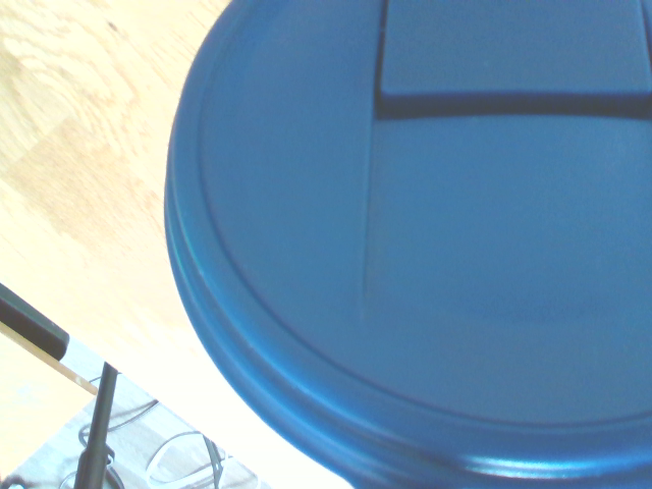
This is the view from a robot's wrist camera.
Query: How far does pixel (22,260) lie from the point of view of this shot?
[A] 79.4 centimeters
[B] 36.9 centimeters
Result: [B] 36.9 centimeters
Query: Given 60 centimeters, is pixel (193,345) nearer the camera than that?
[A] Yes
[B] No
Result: [A] Yes
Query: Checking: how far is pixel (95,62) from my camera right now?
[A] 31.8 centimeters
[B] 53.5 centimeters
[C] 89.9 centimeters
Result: [A] 31.8 centimeters
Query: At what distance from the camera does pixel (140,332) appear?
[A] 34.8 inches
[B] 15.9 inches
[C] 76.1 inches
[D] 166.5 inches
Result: [B] 15.9 inches
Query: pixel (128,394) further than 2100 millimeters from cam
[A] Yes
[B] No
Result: [B] No
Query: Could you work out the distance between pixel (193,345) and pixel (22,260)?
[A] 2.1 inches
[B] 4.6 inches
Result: [B] 4.6 inches
